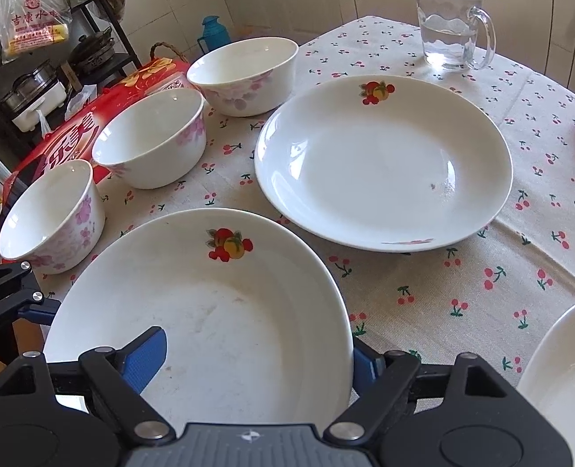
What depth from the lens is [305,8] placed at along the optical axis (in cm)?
125.5

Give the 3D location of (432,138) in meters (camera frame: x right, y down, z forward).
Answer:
(0.121, -0.080, 0.248)

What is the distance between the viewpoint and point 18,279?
0.170 metres

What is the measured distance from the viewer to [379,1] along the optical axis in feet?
3.248

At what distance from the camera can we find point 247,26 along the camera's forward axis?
160.2 centimetres

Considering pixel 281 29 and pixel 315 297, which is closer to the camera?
pixel 315 297

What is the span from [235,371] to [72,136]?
55.1 centimetres

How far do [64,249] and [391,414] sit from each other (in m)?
0.247

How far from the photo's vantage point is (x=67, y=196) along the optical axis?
26.2 centimetres

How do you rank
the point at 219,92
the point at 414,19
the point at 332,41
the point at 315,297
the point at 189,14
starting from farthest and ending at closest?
the point at 189,14 > the point at 414,19 > the point at 332,41 > the point at 219,92 > the point at 315,297

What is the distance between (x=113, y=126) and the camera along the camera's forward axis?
0.283 m

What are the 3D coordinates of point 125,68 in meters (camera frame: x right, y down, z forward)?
(-0.756, -0.826, 1.325)

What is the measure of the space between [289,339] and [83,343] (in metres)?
0.113

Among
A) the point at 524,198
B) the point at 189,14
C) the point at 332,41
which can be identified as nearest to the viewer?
the point at 524,198

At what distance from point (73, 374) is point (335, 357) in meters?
0.091

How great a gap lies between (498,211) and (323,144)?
0.150 metres

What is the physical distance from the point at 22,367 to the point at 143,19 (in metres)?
1.785

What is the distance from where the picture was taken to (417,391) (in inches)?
3.24

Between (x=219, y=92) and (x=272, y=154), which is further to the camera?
(x=219, y=92)

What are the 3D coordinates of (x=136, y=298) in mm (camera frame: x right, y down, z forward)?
(-86, 36, 172)

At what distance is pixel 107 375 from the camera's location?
0.225 feet

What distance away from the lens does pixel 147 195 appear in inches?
11.00

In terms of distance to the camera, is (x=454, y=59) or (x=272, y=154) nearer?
(x=272, y=154)
